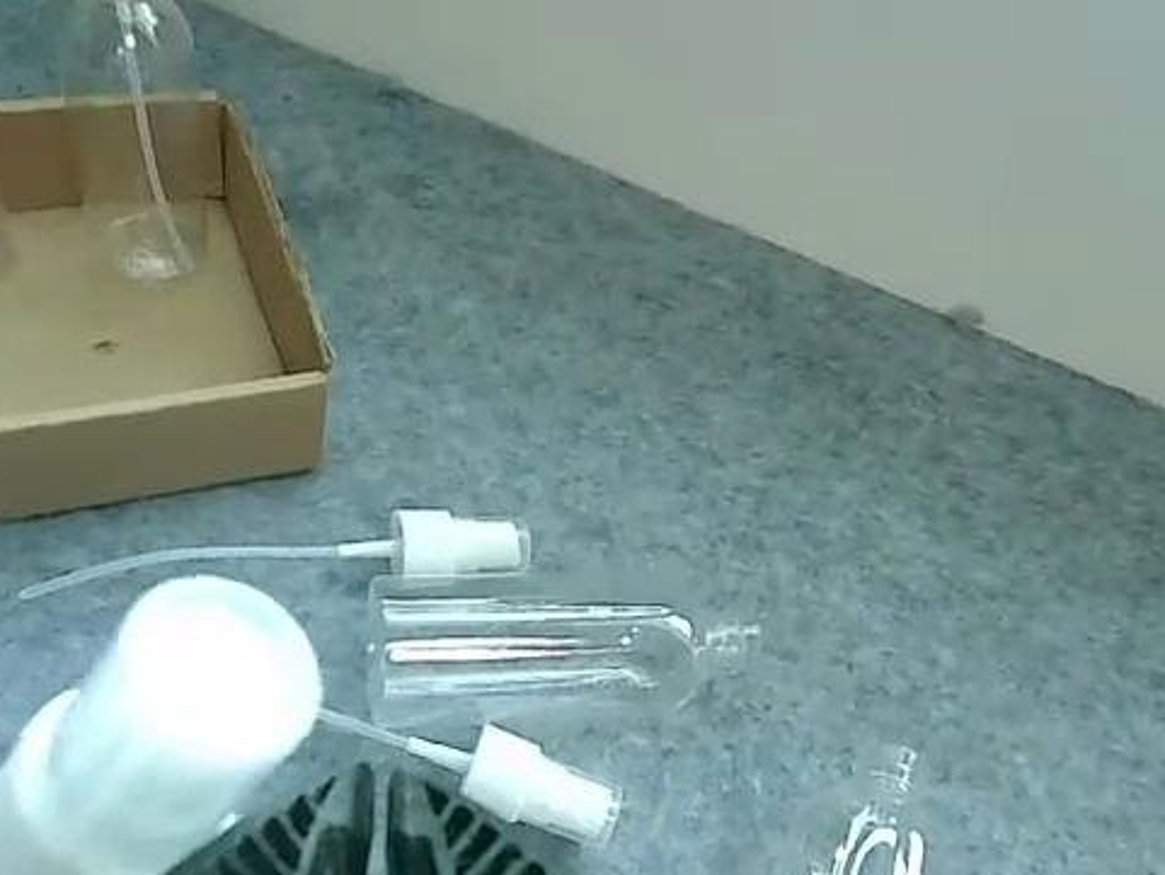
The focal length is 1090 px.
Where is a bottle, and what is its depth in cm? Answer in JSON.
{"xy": [129, 86], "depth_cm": 33.4}
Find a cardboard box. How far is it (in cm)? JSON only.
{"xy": [59, 386], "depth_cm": 35.7}
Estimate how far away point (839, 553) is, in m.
0.365
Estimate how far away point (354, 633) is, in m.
0.321
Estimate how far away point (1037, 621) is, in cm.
36.0
